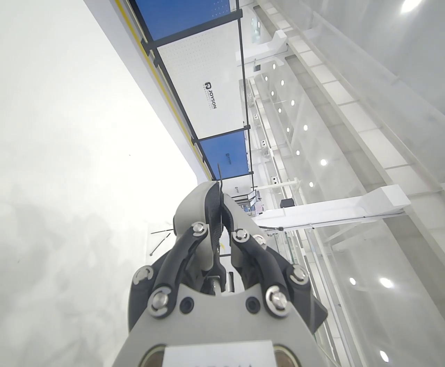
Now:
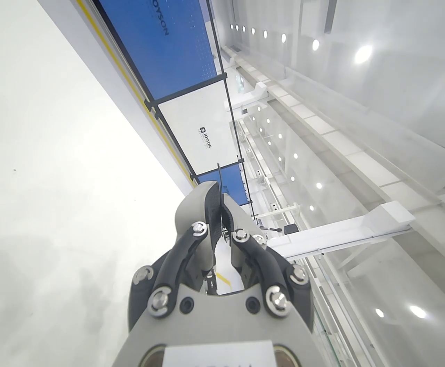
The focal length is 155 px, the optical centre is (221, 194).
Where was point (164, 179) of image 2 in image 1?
[161, 138]
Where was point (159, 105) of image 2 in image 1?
[159, 48]
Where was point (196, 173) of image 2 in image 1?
[198, 137]
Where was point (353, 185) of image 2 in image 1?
[358, 164]
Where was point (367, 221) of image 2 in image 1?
[363, 202]
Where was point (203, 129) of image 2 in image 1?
[208, 85]
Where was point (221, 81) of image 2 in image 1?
[235, 22]
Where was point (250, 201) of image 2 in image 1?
[251, 172]
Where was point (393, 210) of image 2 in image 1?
[392, 193]
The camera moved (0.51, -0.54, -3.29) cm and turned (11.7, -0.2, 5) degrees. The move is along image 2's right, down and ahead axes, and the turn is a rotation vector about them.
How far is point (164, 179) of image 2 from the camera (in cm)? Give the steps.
Match in image 1: (161, 138)
Lens distortion: small
With the camera's turn undone = (161, 138) rotated by (-11.7, 0.2, -5) degrees = (161, 177)
Disparity in x = 161 - 164 = -3 px, too small to triangulate
Depth ≈ 55.7 cm
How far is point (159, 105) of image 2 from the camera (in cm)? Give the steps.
Match in image 1: (159, 48)
Lens distortion: small
With the camera's turn undone = (159, 48) rotated by (-11.7, 0.2, -5) degrees = (159, 104)
Disparity in y = 104 - 105 = -1 px, too small to triangulate
Depth ≈ 203.5 cm
